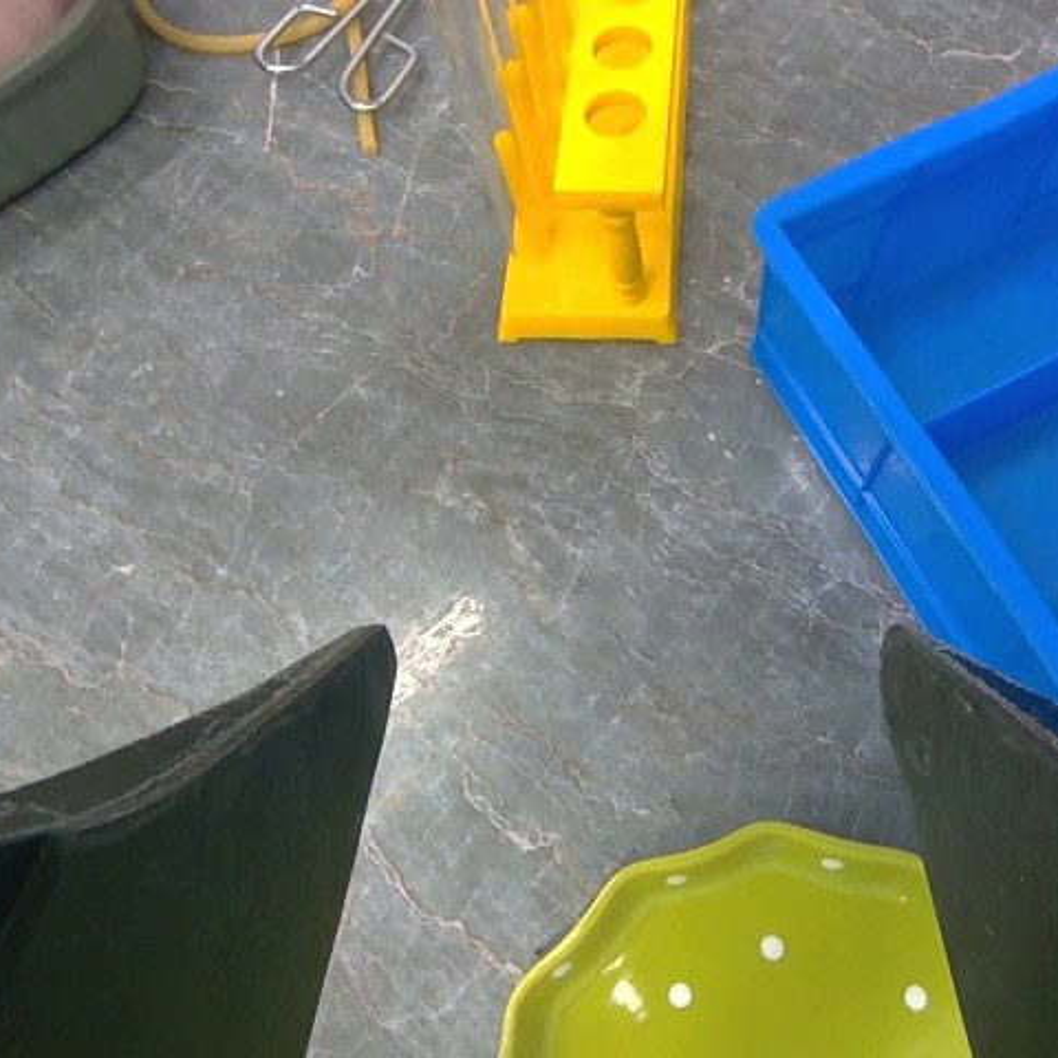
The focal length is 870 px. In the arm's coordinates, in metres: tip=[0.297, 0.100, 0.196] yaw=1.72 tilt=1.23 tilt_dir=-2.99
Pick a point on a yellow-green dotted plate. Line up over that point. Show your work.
Yellow-green dotted plate: at (779, 937)
Where the gripper would land: (653, 764)
Error right in the image ≈ 0.042 m
Error up in the image ≈ -0.059 m
Image right, in the arm's axes = (cos(yaw), sin(yaw)) = (cos(1.72), sin(1.72)) = (-0.149, 0.989)
Image up, in the arm's axes = (-sin(yaw), cos(yaw)) = (-0.989, -0.149)
Move = error right × image right + error up × image up = 0.042 × (-0.149, 0.989) + (-0.059) × (-0.989, -0.149) = (0.052, 0.050) m
Target = tip + move = (0.297, 0.100) + (0.052, 0.050) = (0.349, 0.150) m
Length of the move = √(0.052² + 0.050²) = 0.072 m
Already lined up (within 0.02 m)? 0.072 ≥ 0.02, so no
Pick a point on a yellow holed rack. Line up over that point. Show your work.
Yellow holed rack: at (594, 87)
Where the gripper would land: (653, 764)
Error right in the image ≈ -0.017 m
Error up in the image ≈ 0.227 m
Image right, in the arm's axes = (cos(yaw), sin(yaw)) = (cos(1.72), sin(1.72)) = (-0.149, 0.989)
Image up, in the arm's axes = (-sin(yaw), cos(yaw)) = (-0.989, -0.149)
Move = error right × image right + error up × image up = -0.017 × (-0.149, 0.989) + 0.227 × (-0.989, -0.149) = (-0.222, -0.051) m
Target = tip + move = (0.297, 0.100) + (-0.222, -0.051) = (0.075, 0.049) m
Length of the move = √((-0.222)² + (-0.051)²) = 0.228 m
Already lined up (within 0.02 m)? 0.228 ≥ 0.02, so no
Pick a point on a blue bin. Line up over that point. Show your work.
Blue bin: at (1034, 463)
Where the gripper would land: (653, 764)
Error right in the image ≈ 0.157 m
Error up in the image ≈ 0.115 m
Image right, in the arm's axes = (cos(yaw), sin(yaw)) = (cos(1.72), sin(1.72)) = (-0.149, 0.989)
Image up, in the arm's axes = (-sin(yaw), cos(yaw)) = (-0.989, -0.149)
Move = error right × image right + error up × image up = 0.157 × (-0.149, 0.989) + 0.115 × (-0.989, -0.149) = (-0.137, 0.138) m
Target = tip + move = (0.297, 0.100) + (-0.137, 0.138) = (0.160, 0.238) m
Length of the move = √((-0.137)² + 0.138²) = 0.194 m
Already lined up (within 0.02 m)? 0.194 ≥ 0.02, so no
